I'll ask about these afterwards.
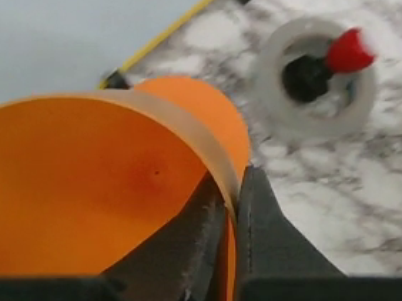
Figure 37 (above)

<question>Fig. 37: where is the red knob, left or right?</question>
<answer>right</answer>
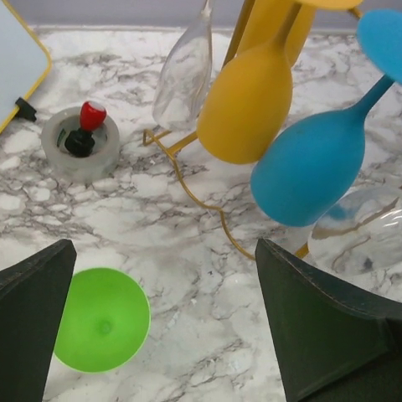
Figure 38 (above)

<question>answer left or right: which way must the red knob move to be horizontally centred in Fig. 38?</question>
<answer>right</answer>
